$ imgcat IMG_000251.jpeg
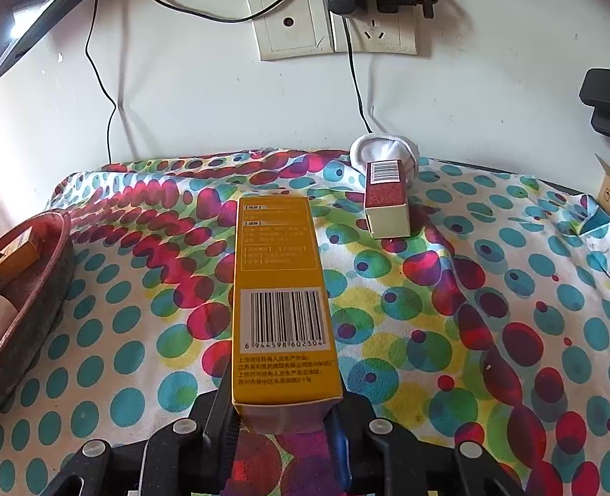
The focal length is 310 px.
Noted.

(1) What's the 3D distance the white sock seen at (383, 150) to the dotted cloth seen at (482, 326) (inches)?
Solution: 6.5
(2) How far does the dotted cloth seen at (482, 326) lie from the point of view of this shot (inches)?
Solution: 5.3
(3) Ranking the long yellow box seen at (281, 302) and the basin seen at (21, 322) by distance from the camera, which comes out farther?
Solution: basin
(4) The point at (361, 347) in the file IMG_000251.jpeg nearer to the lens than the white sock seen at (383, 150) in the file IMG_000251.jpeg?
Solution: Yes.
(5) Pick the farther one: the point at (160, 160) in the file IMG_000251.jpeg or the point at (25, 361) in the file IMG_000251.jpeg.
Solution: point at (160, 160) in the file IMG_000251.jpeg
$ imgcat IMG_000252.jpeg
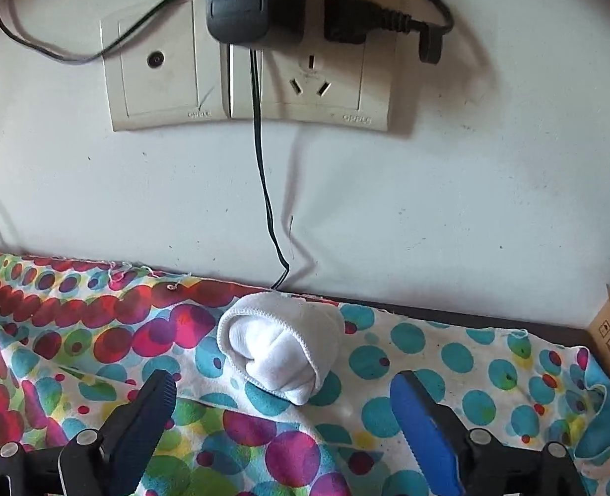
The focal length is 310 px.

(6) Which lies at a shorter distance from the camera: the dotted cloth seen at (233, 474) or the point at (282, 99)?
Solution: dotted cloth seen at (233, 474)
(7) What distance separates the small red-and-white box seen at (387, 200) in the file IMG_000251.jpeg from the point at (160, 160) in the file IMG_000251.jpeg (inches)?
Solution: 13.9
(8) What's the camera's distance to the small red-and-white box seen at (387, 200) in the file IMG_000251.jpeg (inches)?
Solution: 7.8
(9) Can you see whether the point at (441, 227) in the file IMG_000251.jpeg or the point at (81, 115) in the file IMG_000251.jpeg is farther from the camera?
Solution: point at (81, 115) in the file IMG_000251.jpeg
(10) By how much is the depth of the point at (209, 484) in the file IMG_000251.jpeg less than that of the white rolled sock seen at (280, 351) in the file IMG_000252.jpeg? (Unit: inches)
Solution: 2.9
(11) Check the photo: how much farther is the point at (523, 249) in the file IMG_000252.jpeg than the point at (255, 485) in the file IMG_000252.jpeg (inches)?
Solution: 2.9
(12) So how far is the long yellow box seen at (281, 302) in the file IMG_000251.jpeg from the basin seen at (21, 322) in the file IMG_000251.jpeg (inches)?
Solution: 8.0
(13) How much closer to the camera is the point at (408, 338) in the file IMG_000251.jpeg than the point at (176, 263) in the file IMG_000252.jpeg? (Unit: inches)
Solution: 3.2
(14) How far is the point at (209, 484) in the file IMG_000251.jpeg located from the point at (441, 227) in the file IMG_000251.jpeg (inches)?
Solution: 8.7
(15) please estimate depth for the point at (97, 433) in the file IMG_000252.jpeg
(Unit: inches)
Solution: 2.3
